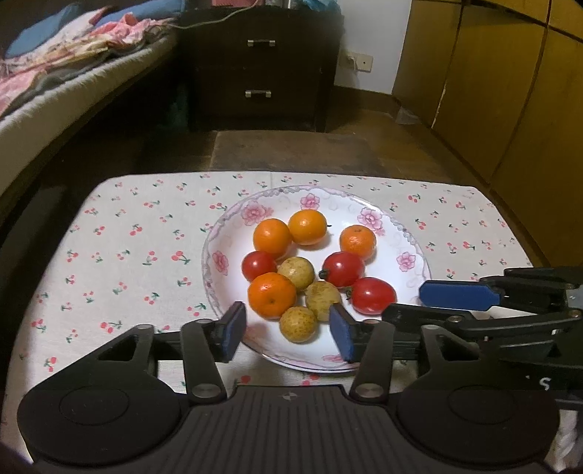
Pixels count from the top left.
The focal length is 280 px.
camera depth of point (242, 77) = 33.5 in
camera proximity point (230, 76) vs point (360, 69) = point (230, 76)
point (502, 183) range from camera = 26.4 in
